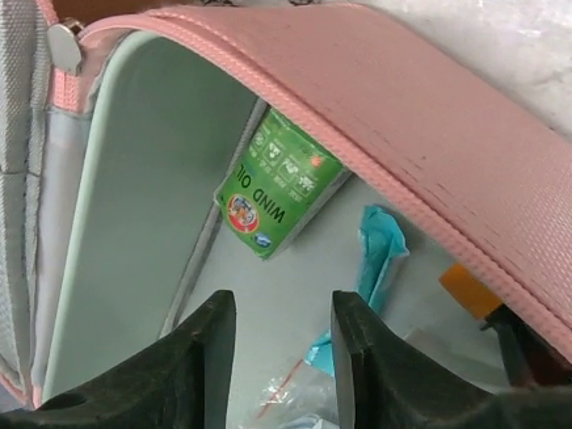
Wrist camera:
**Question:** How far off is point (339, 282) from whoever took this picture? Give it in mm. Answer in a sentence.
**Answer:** Point (339, 282) sits about 202 millimeters away.

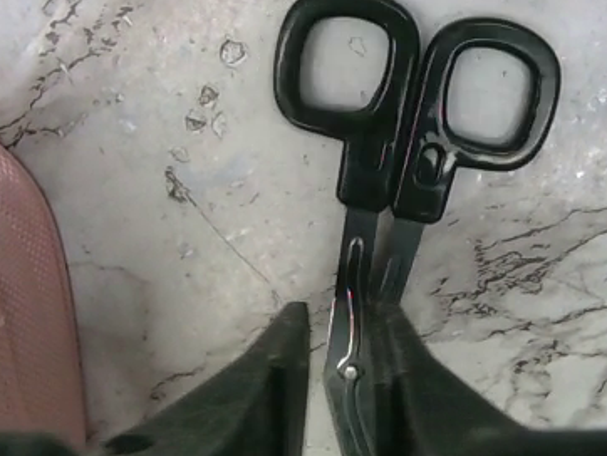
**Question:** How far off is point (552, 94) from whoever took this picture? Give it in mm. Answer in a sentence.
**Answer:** Point (552, 94) sits about 141 millimeters away.

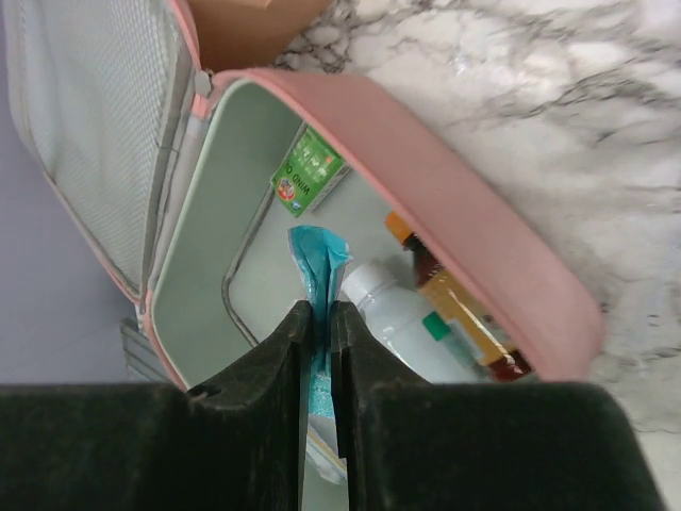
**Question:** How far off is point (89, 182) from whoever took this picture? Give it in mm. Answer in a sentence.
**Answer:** Point (89, 182) sits about 333 millimeters away.

